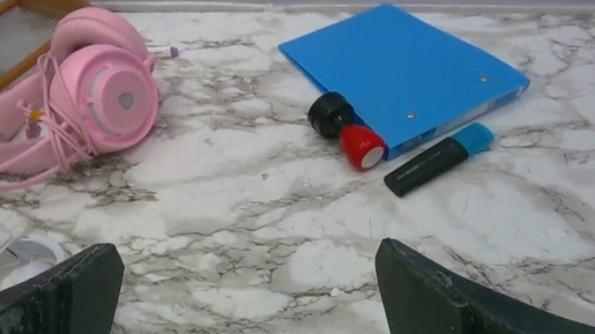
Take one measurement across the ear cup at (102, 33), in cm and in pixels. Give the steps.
Actual size ≈ 8.9 cm
Edge pixels: (53, 34), (138, 33)
Size in pixels = √((138 − 53)² + (34 − 33)²) = 85 px
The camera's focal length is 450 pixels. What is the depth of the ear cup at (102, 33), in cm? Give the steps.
Distance = focal length × actual size ÷ size in pixels = 450 × 8.9 ÷ 85 = 47.1 cm
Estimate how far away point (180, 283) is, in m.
0.37
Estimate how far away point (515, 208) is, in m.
0.37
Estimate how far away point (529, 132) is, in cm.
41.7
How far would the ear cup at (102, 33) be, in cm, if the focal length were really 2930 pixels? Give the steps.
Distance = focal length × actual size ÷ size in pixels = 2930 × 8.9 ÷ 85 = 306.8 cm
